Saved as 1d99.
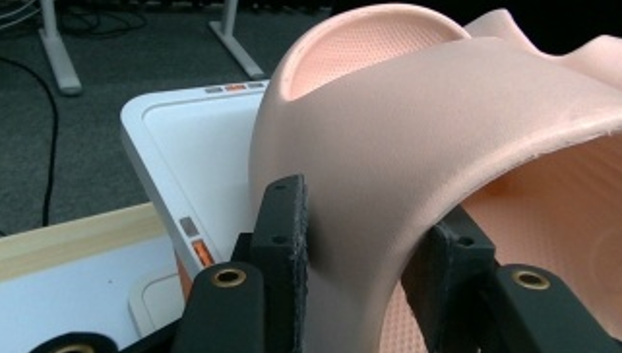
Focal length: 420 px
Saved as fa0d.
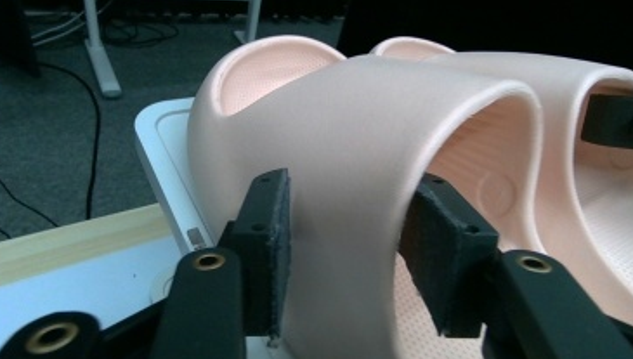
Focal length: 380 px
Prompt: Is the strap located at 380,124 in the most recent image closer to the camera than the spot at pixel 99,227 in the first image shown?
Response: Yep

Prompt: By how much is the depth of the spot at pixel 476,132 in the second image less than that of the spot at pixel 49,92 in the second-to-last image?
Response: 1320 mm

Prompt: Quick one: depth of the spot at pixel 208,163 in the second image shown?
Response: Approximately 136 mm

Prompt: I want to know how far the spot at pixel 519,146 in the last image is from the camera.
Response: Approximately 118 mm

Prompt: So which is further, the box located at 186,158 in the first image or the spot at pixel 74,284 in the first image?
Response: The spot at pixel 74,284 in the first image

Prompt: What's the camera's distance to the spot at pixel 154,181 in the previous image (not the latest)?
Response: Approximately 172 mm

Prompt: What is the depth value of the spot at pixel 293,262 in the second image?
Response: Approximately 97 mm

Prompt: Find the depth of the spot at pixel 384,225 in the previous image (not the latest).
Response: Approximately 79 mm

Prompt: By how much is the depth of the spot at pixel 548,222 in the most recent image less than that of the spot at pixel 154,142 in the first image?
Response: 38 mm

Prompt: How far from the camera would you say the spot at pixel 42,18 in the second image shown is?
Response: Approximately 1704 mm

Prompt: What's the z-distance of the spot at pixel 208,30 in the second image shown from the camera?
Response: Approximately 2052 mm

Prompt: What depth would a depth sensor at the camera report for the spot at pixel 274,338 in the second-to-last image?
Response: Approximately 77 mm

